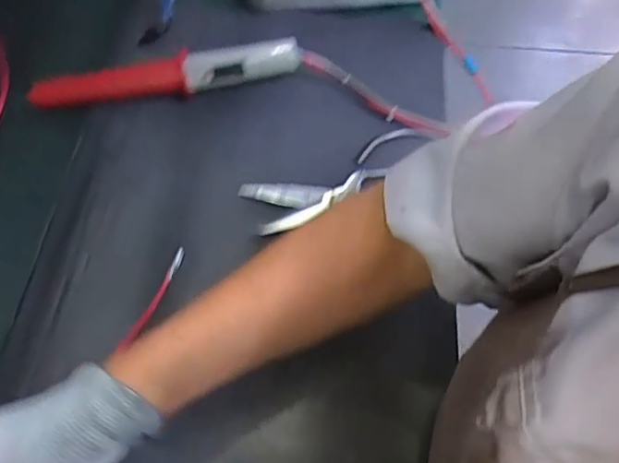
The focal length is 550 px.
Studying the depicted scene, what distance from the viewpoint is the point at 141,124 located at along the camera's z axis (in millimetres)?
533

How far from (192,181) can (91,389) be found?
10.41 inches

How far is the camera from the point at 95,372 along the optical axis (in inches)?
11.38

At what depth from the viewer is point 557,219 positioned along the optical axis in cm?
25.0

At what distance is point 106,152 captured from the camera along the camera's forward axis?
0.523m

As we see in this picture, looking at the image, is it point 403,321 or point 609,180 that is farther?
point 403,321

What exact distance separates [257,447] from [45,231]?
265 mm

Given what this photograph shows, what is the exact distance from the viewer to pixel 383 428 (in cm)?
40.0

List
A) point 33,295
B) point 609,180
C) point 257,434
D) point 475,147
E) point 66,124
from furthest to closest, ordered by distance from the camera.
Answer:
point 66,124 > point 33,295 > point 257,434 > point 475,147 > point 609,180

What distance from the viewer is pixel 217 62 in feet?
1.766

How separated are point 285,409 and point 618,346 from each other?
9.93 inches

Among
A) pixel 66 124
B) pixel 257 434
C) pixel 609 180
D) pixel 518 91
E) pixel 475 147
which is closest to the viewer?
pixel 609 180

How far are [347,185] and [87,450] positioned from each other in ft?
0.995

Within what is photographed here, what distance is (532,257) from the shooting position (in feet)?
0.905

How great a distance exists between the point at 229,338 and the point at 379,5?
0.473 m

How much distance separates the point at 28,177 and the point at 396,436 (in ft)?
1.286

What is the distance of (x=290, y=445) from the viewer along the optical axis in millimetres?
390

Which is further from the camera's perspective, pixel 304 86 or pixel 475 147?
pixel 304 86

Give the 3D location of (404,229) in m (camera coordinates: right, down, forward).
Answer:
(0.054, -0.001, 0.317)

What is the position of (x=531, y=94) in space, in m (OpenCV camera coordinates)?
(0.833, -0.515, 2.072)

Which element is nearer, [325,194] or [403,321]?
[403,321]

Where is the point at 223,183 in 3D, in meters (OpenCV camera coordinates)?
(-0.079, -0.044, 0.504)

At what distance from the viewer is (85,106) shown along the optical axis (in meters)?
0.544
